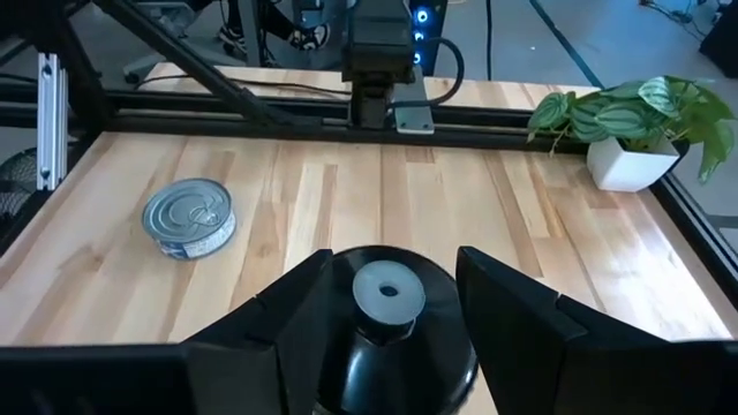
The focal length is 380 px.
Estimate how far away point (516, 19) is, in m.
3.042
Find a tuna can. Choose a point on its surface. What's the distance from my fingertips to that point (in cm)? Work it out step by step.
Where the fingertips would meet: at (403, 267), depth ≈ 10.9 cm
Tuna can: at (188, 218), depth ≈ 36.8 cm
Forward = object depth - fingertip depth = 36.8 - 10.9 = 25.9 cm
Right of the fingertips ≈ -18.6 cm
Down from the fingertips ≈ -0.4 cm
Straight-line distance = √(forward² + right² + down²) = √(25.9² + (-18.6)² + (-0.4)²) = 31.9 cm
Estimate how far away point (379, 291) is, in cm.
10.7
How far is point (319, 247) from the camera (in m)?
0.390
